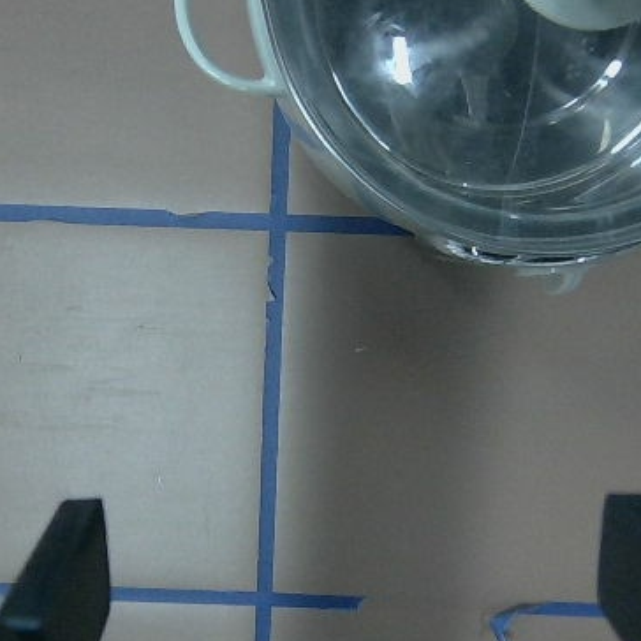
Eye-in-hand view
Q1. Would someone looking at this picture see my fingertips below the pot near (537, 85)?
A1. yes

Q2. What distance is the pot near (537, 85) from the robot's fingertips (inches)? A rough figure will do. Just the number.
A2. 12

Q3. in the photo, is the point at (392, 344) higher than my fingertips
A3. yes

